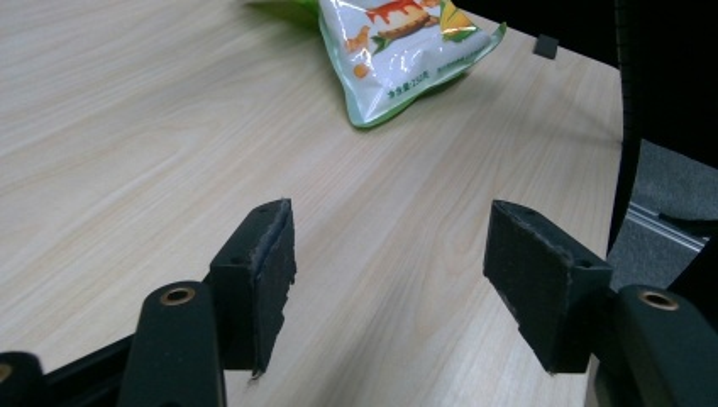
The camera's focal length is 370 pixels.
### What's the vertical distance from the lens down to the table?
~6.0 inches

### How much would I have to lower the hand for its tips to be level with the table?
~2.4 inches

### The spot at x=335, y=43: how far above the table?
~1.2 inches

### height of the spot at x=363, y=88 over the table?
~0.7 inches

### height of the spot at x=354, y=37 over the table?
~1.4 inches

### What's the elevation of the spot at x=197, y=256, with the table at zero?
~0.0 inches

